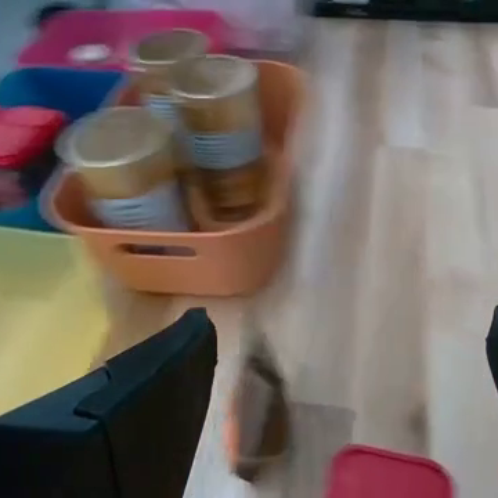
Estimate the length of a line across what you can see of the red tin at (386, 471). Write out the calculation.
True size: about 4.4 cm
Edge pixels: (329, 471), (446, 471)
Size in pixels = 446 - 329 = 117 px
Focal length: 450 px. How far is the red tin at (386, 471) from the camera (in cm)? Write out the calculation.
Depth = focal length * true size / size in pixels = 450 * 4.4 / 117 = 16.9 cm
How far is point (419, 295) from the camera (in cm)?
32.1
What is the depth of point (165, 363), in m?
0.07
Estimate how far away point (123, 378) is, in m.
0.07
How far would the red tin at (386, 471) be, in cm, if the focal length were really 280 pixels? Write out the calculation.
Depth = focal length * true size / size in pixels = 280 * 4.4 / 117 = 10.5 cm
